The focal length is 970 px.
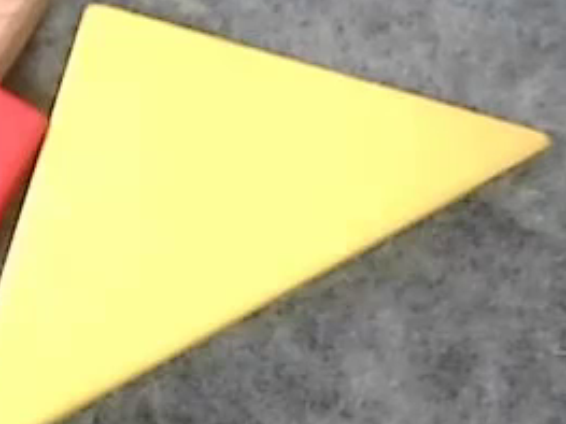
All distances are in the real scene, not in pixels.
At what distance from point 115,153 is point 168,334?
0.026 meters

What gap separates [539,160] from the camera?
0.149m

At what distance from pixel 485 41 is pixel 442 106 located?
15 millimetres

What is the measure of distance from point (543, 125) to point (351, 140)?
0.030 metres

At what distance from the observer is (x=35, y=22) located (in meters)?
0.141

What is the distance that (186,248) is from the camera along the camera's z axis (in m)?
0.130

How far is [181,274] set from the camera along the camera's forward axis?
0.425 feet

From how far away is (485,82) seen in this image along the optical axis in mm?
150

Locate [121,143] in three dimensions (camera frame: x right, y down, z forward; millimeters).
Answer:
(-22, -9, 132)

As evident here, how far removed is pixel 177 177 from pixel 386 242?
0.032 m

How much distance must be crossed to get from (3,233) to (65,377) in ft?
0.078

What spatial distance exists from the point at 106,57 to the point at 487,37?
0.056 m

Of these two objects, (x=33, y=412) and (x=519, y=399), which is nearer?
(x=33, y=412)

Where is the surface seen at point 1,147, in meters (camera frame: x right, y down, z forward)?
(-0.037, -0.009, 0.126)

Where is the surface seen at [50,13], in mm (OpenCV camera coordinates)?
(-34, -29, 142)

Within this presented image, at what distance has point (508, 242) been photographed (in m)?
0.146

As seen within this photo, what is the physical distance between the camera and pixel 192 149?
134 millimetres

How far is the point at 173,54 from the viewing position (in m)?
0.136

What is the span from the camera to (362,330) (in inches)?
5.53
